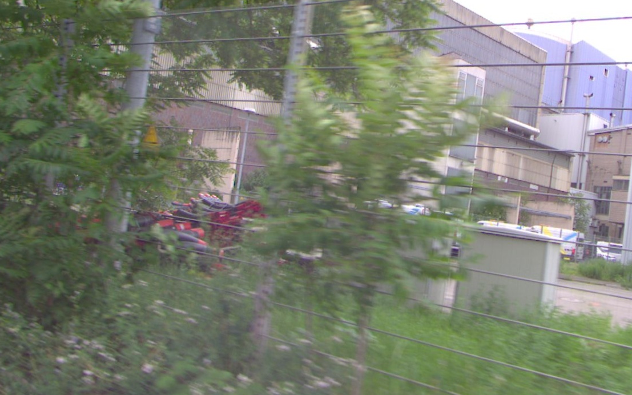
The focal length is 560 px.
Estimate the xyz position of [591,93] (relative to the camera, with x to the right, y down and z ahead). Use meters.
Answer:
(1.26, -0.46, 2.45)

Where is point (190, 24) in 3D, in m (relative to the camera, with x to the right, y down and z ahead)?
(-1.23, -1.67, 5.88)

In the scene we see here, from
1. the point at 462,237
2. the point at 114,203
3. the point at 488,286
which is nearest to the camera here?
the point at 462,237

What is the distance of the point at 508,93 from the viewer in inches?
104

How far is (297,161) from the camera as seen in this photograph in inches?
124

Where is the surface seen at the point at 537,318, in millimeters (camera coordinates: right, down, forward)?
(2415, 1271, 5885)

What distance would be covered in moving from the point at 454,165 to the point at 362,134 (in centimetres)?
60

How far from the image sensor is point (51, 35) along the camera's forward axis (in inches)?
193

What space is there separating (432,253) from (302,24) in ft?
5.41

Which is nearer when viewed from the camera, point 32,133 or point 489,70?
point 489,70

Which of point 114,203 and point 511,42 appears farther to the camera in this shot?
point 114,203

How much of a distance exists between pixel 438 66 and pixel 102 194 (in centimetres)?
289

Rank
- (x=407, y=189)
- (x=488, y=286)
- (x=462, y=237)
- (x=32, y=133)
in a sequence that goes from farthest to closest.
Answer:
1. (x=488, y=286)
2. (x=32, y=133)
3. (x=407, y=189)
4. (x=462, y=237)

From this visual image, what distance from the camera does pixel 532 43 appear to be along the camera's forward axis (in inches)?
106

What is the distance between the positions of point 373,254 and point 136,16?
2.96m

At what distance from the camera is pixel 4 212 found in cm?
458

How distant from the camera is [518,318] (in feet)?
21.2

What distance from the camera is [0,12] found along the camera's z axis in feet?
14.6

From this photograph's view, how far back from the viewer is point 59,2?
4.17 meters

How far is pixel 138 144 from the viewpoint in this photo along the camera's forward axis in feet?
14.3

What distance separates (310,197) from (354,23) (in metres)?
0.97

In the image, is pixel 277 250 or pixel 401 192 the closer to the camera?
pixel 277 250

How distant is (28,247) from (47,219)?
0.79 ft
